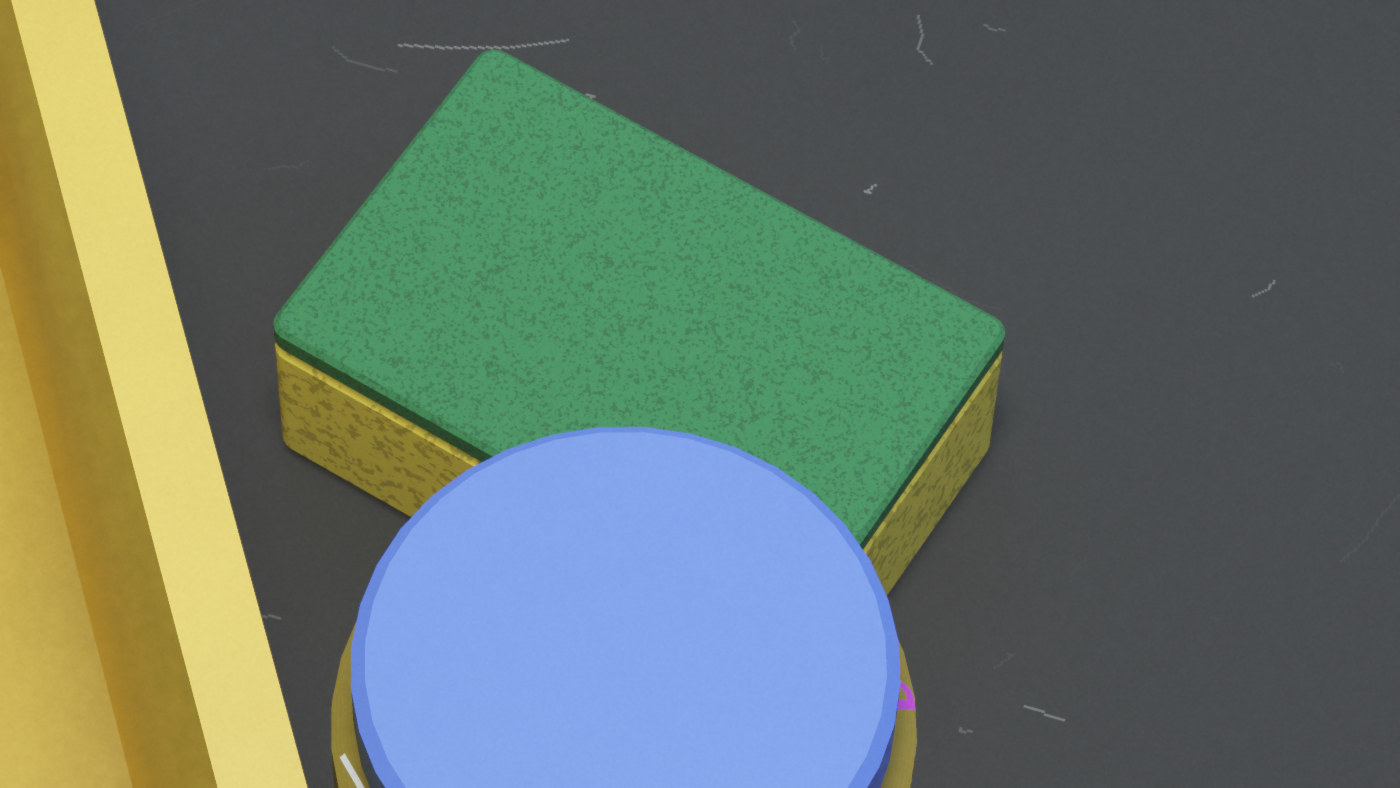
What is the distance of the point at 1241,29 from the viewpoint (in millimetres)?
1026

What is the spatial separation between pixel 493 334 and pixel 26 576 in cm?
9.2

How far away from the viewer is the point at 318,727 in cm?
95.0

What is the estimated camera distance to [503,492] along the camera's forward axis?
805 mm

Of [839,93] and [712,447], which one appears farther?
[839,93]

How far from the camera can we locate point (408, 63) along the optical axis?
101.8 cm

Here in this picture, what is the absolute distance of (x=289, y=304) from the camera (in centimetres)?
94.5

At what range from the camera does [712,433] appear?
3.064 feet

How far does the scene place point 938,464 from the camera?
3.112ft

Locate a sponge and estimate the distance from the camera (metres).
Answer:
(623, 319), 0.945 metres

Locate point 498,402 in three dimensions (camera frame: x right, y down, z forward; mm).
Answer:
(-34, 1, 936)

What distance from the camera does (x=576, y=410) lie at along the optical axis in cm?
93.6

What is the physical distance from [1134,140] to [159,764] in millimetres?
261

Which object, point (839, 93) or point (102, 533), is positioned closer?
point (102, 533)

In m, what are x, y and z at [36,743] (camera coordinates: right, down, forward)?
(-0.112, 0.059, 0.944)

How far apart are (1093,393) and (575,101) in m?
0.106

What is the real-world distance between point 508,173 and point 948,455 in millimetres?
89

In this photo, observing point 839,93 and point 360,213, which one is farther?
point 839,93
